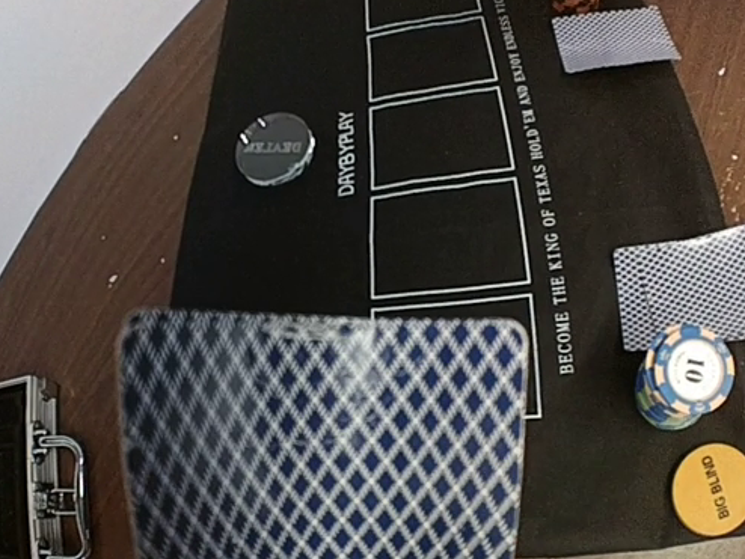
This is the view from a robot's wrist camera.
**Question:** If the frame stays fixed, which way must the picture move to put the case at pixel (35, 505) in the centre, left or right?
[a] left
[b] right
**Answer:** b

**Question:** From the viewpoint of someone looking back toward the camera, is the case at pixel (35, 505) on their right or left?
[a] right
[b] left
**Answer:** a

